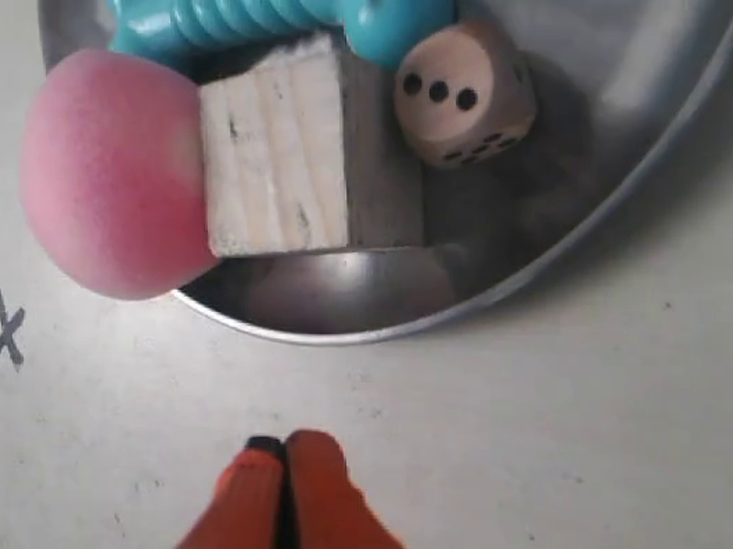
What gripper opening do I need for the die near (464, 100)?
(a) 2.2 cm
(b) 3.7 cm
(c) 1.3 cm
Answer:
b
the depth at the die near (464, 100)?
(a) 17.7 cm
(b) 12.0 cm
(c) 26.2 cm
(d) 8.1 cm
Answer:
a
